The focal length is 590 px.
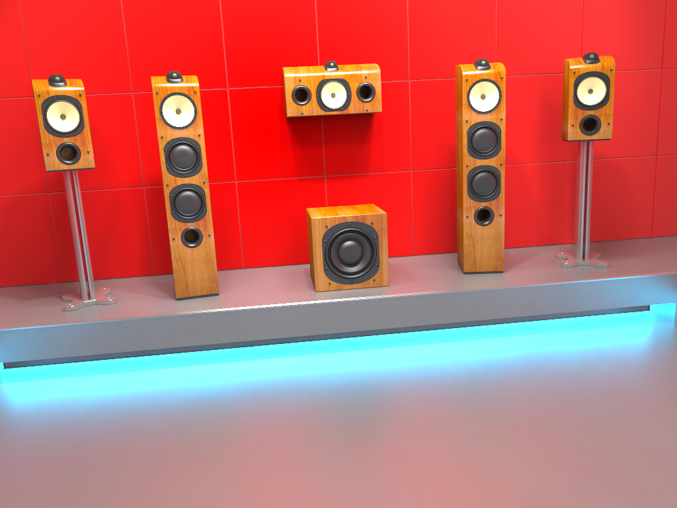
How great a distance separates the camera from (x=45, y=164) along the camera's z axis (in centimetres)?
258

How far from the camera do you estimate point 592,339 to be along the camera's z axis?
271 cm

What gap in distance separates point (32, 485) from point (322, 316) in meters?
1.29

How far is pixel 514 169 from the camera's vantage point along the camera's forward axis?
3.43 metres

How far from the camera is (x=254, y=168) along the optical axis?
3257 millimetres

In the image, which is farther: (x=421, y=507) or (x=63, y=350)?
(x=63, y=350)

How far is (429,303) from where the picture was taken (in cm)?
270

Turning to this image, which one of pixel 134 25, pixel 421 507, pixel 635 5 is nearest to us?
pixel 421 507

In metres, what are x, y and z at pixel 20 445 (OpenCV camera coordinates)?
(-1.10, 0.66, 2.02)

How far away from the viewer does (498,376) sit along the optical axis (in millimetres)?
2368

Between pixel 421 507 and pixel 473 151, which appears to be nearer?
pixel 421 507

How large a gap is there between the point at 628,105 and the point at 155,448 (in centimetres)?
313

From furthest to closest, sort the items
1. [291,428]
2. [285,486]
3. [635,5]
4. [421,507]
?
[635,5], [291,428], [285,486], [421,507]

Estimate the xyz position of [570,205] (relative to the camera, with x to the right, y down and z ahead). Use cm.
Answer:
(140, -29, 352)

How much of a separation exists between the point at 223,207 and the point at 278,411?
146cm

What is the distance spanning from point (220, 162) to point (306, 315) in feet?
3.61

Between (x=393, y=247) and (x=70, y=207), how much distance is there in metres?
1.74

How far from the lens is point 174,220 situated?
2.71 metres

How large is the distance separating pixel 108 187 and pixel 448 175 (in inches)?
74.8

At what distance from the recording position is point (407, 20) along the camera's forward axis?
319cm

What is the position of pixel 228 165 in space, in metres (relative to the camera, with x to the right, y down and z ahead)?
(-0.61, -0.49, 3.24)

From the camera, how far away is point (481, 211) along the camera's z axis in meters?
3.14

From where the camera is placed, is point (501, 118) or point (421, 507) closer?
point (421, 507)
